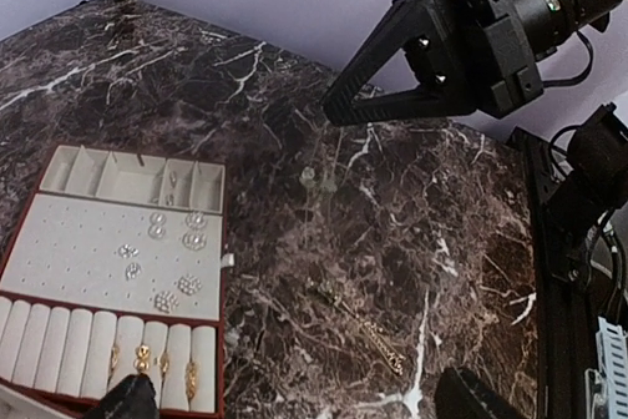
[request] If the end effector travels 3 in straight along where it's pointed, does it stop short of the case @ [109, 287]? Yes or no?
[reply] Yes
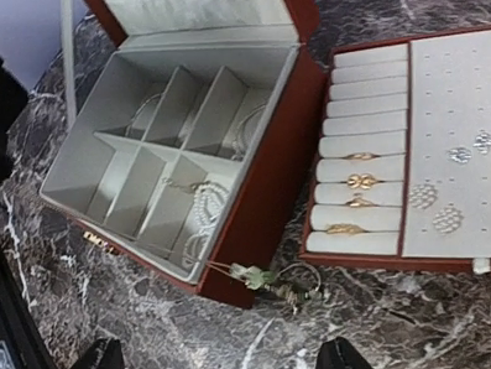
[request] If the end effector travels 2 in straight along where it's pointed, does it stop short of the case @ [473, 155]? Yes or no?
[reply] Yes
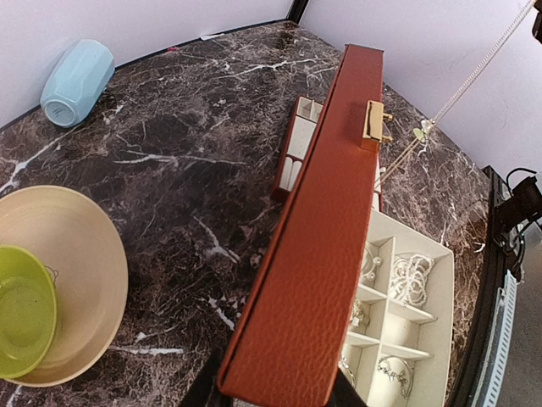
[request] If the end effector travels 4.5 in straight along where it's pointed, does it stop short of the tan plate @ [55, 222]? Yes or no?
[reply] Yes
